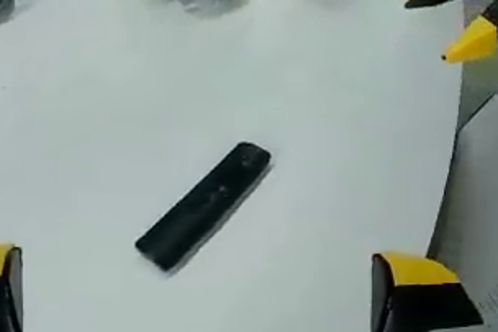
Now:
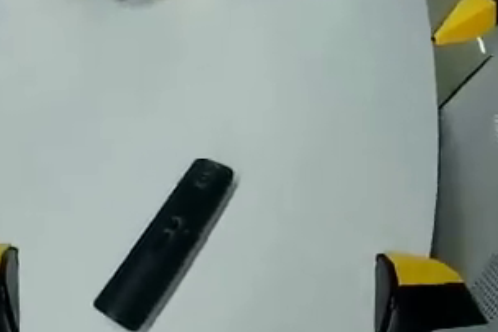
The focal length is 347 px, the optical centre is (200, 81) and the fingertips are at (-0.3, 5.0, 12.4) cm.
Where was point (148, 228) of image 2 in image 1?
[191, 191]
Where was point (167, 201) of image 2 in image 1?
[211, 172]
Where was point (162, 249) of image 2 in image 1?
[201, 208]
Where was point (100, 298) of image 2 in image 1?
[141, 240]
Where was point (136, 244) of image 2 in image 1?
[179, 202]
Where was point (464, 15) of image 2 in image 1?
[469, 38]
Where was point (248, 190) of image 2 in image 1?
[282, 173]
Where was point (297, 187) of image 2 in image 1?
[323, 176]
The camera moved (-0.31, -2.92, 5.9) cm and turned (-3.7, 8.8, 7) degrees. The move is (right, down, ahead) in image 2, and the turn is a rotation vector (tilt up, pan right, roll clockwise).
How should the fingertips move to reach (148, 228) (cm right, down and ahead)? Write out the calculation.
In image 1: (191, 191)
Lens distortion: too large to triangulate
Estimated depth ~ 24.5 cm
Right of the camera ~ -4.0 cm
Down from the camera ~ 11.1 cm
Offset = (right, down, depth) - fingertips = (-4.0, 11.1, 24.5) - (-0.3, 5.0, 12.4) = (-3.7, 6.1, 12.1) cm
Between the fingers? no
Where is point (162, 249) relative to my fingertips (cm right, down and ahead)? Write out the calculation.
In image 1: (201, 208)
Lens distortion: too large to triangulate
Estimated depth ~ 22.9 cm
Right of the camera ~ -2.8 cm
Down from the camera ~ 12.1 cm
Offset = (right, down, depth) - fingertips = (-2.8, 12.1, 22.9) - (-0.3, 5.0, 12.4) = (-2.5, 7.1, 10.5) cm
Between the fingers? no
